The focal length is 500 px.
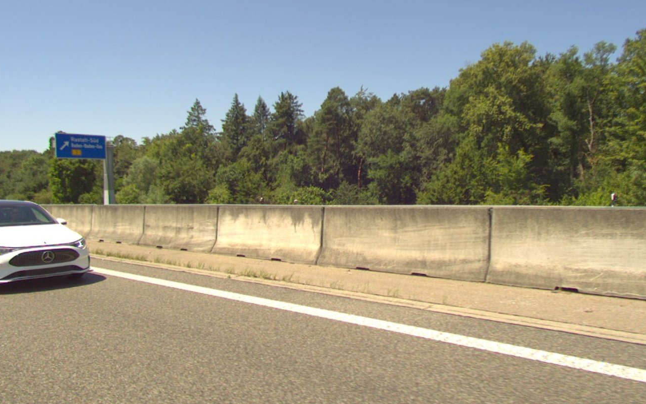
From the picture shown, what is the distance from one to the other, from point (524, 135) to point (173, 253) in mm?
53693

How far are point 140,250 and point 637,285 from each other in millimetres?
11974

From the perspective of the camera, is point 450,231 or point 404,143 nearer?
point 450,231

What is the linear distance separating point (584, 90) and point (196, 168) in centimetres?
4709

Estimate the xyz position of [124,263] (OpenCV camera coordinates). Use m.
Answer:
(-4.58, 1.37, 11.43)

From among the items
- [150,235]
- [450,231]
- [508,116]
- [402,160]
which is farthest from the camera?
[402,160]

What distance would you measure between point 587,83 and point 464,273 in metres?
56.6

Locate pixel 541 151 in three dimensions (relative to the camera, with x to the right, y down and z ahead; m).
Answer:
(26.99, -6.03, 61.78)

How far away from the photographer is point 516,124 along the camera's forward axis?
63.6 m

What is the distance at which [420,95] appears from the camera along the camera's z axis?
7892 cm

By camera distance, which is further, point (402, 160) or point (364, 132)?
point (364, 132)

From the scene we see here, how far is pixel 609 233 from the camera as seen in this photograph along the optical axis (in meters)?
6.88

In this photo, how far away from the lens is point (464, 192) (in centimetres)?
3769

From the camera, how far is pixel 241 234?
11.8m

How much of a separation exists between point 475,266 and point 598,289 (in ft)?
5.83

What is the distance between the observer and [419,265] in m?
8.59

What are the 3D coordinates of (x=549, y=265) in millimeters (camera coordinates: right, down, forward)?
(3303, 898, 7317)

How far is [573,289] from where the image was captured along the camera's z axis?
7122 mm

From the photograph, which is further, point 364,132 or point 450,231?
point 364,132

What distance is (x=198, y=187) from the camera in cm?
6111

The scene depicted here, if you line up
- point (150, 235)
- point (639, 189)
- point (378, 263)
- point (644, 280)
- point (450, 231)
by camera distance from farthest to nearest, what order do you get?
point (639, 189) > point (150, 235) > point (378, 263) > point (450, 231) > point (644, 280)

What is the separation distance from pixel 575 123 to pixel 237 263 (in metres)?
54.5

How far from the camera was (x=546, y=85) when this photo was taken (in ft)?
197
